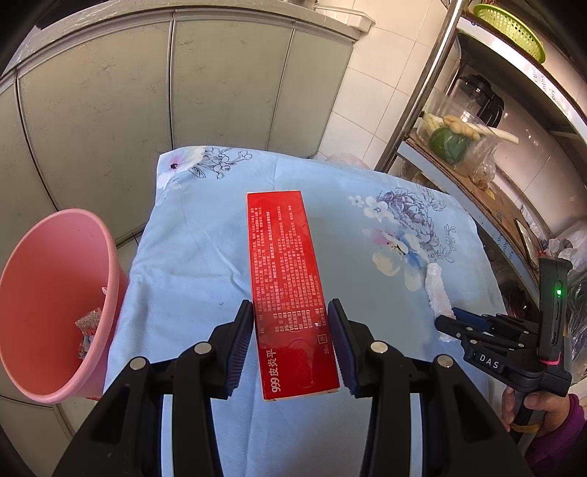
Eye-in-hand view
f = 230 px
What's the distance to the surface at (x=338, y=231) from the camera position? Answer in a sentence.

Seen from the camera, the surface at (x=338, y=231) lies at a depth of 10.1 in.

Camera distance of the surface at (x=287, y=196)? Answer in a sentence.

The z-distance from the camera to the surface at (x=287, y=196) is 6.5 in.

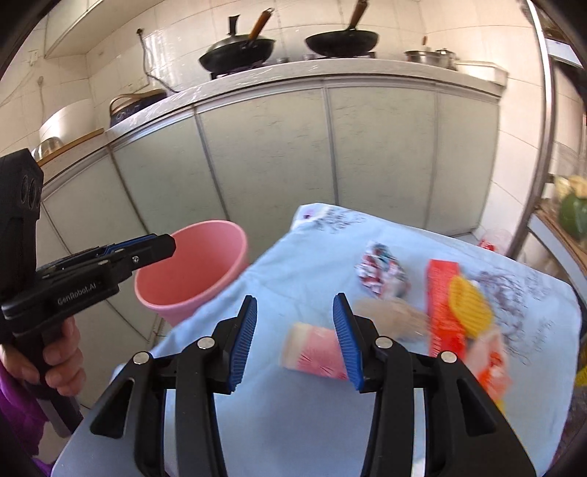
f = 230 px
What's the distance to the surface at (x=265, y=91) from the camera position? Answer in a sentence.

Seen from the camera, the surface at (x=265, y=91) lies at a depth of 21.6 in.

Camera distance of the surface at (x=276, y=291)? Answer in a sentence.

The z-distance from the camera to the surface at (x=276, y=291) is 11.4 in.

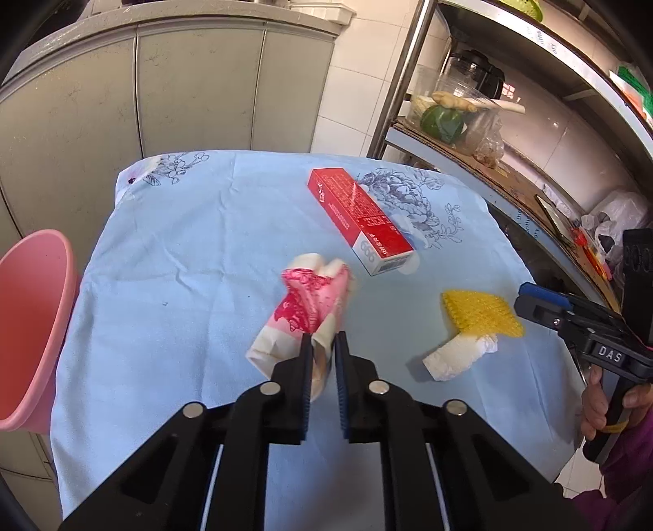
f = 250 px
What's the distance to the surface at (x=534, y=351) from the camera position? Answer in a sentence.

Seen from the camera, the surface at (x=534, y=351) lies at a depth of 7.8 in.

Camera distance of the surface at (x=403, y=395)? Answer in a sentence.

The z-distance from the camera to the surface at (x=403, y=395) is 2.9 in.

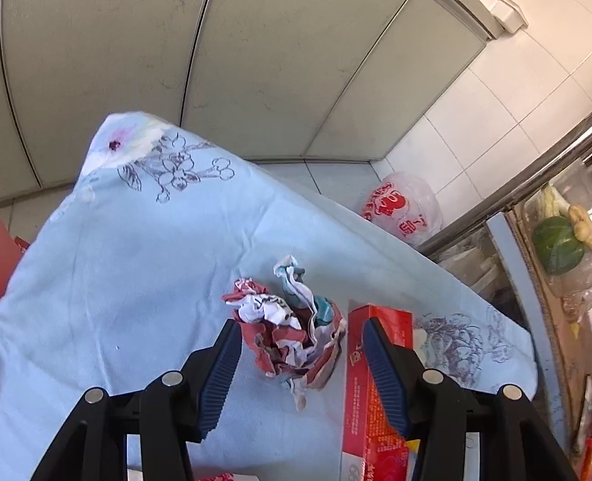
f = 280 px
What's the distance to the surface at (x=349, y=62) from the camera position? Answer in a sentence.

Seen from the camera, the surface at (x=349, y=62) lies at a depth of 22.6 in.

Camera distance of the surface at (x=243, y=360)? Answer in a sentence.

The z-distance from the camera to the surface at (x=243, y=360) is 6.2 in.

